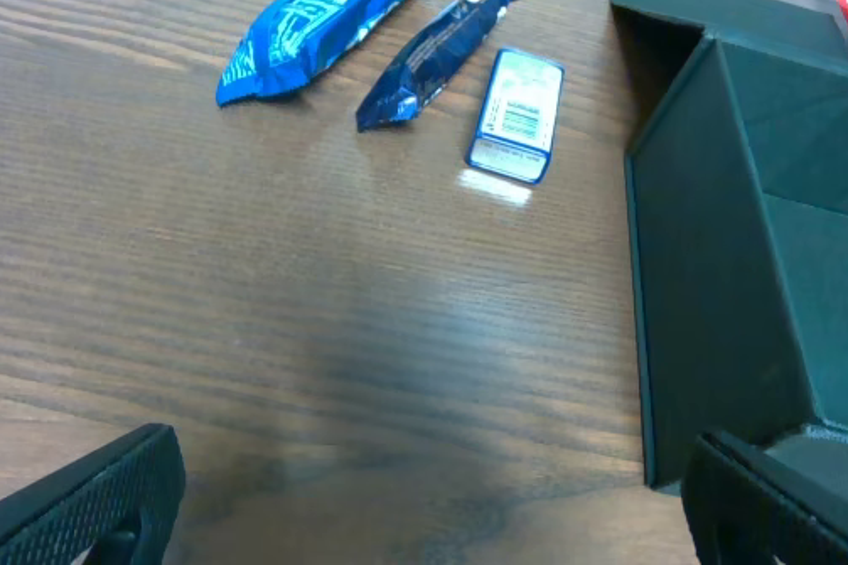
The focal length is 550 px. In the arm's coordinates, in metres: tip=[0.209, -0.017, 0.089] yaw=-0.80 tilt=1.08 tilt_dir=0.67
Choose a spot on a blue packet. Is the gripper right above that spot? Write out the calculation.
Blue packet: pixel (326, 14)
Where the gripper would land: (363, 542)
Offset right in the image ≈ -0.039 m
Offset up in the image ≈ 0.224 m
Image right, in the arm's axes = (cos(yaw), sin(yaw)) = (cos(-0.80), sin(-0.80)) = (0.697, -0.717)
Image up, in the arm's axes = (-sin(yaw), cos(yaw)) = (0.717, 0.697)
Move = offset right × image right + offset up × image up = -0.039 × (0.697, -0.717) + 0.224 × (0.717, 0.697) = (0.133, 0.184) m
Target = tip + move = (0.209, -0.017) + (0.133, 0.184) = (0.342, 0.167) m
Length of the move = √(0.133² + 0.184²) = 0.227 m
Lined up (within 0.02 m)? 0.227 ≥ 0.02, so no
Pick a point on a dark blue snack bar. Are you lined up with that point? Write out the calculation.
Dark blue snack bar: pixel (418, 73)
Where the gripper would land: (363, 542)
Offset right in the image ≈ 0.009 m
Offset up in the image ≈ 0.206 m
Image right, in the arm's axes = (cos(yaw), sin(yaw)) = (cos(-0.80), sin(-0.80)) = (0.697, -0.717)
Image up, in the arm's axes = (-sin(yaw), cos(yaw)) = (0.717, 0.697)
Move = offset right × image right + offset up × image up = 0.009 × (0.697, -0.717) + 0.206 × (0.717, 0.697) = (0.154, 0.137) m
Target = tip + move = (0.209, -0.017) + (0.154, 0.137) = (0.363, 0.120) m
Length of the move = √(0.154² + 0.137²) = 0.206 m
Lined up (within 0.02 m)? 0.206 ≥ 0.02, so no
